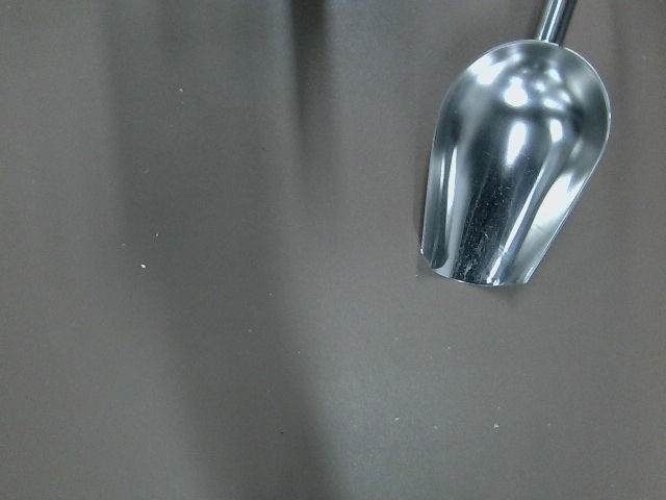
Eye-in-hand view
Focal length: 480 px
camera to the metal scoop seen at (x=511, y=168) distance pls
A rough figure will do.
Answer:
28cm
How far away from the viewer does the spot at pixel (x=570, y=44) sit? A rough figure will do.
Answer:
31cm
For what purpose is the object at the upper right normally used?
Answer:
It is normally used for scooping and transferring loose material such as ice, flour or grain.
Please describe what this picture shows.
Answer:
The picture shows a shiny metal scoop lying on a plain, dark surface scattered with a few tiny pale specks, with its handle extending out of the top of the frame.
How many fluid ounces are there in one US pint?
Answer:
16 US fluid ounces
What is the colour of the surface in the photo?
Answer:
The surface is a dull brownish grey.
